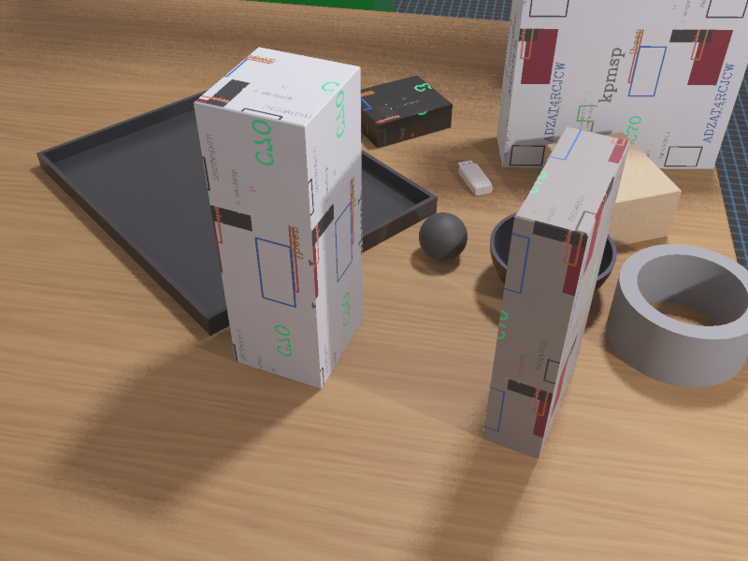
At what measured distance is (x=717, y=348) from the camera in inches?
21.33

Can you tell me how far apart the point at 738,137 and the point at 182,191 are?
209.4 centimetres

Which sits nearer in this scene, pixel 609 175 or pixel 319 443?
pixel 609 175

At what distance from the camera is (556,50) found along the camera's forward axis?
0.696 m

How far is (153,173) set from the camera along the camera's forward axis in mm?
762

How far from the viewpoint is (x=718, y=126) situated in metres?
0.743

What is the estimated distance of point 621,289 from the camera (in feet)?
1.881

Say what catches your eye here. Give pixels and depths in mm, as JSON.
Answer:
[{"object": "box", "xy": [402, 111], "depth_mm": 799}, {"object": "ball", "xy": [442, 237], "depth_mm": 643}]

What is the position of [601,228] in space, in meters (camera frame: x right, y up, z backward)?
(0.129, 0.029, -0.460)

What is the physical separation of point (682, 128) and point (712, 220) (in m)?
0.093

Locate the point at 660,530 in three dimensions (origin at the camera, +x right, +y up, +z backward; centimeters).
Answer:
(17.1, -14.9, -48.3)

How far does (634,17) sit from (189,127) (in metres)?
0.435

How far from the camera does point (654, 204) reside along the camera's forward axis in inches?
26.19

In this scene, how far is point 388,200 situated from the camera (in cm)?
73.0

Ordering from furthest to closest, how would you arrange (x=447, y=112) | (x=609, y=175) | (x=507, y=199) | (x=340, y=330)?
1. (x=447, y=112)
2. (x=507, y=199)
3. (x=340, y=330)
4. (x=609, y=175)

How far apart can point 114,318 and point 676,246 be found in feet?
1.406

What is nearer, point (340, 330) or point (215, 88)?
point (215, 88)

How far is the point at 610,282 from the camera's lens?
25.62 inches
